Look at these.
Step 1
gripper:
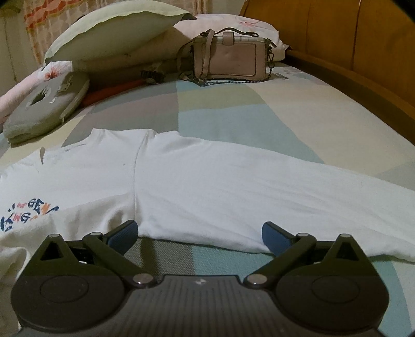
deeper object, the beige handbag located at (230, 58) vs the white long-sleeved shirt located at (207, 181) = beige handbag
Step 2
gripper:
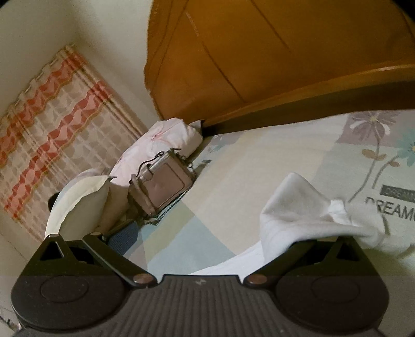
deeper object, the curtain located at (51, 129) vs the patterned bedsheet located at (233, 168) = curtain
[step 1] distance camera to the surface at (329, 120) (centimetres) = 28.9
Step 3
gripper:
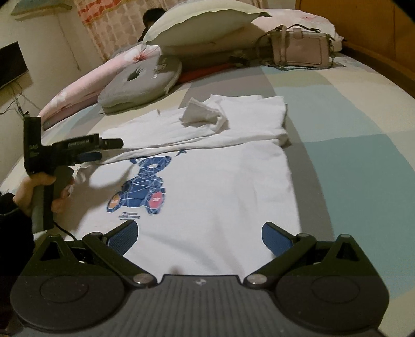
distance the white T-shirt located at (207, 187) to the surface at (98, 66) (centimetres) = 293.3
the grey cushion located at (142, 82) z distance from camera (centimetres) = 56.3
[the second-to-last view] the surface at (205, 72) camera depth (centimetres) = 56.9
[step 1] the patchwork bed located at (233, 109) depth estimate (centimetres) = 33.1
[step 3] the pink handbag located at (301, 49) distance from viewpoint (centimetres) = 47.1
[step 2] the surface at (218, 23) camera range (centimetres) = 36.5
